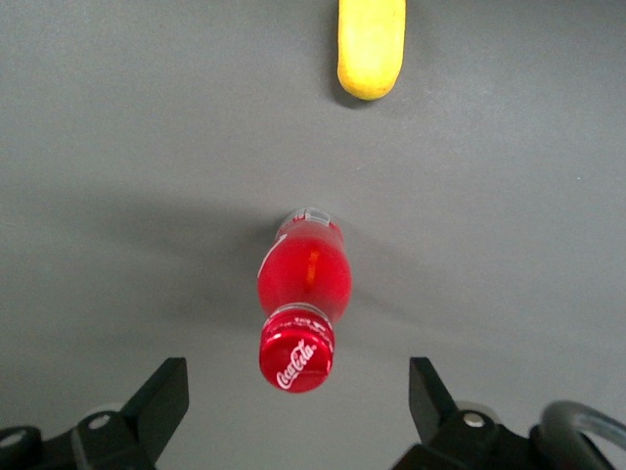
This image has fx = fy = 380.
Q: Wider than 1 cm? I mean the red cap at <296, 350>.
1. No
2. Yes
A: 2
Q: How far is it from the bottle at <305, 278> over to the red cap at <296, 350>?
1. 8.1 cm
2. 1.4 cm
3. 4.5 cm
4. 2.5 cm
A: 3
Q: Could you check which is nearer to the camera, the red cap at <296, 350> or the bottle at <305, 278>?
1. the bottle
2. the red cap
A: 2
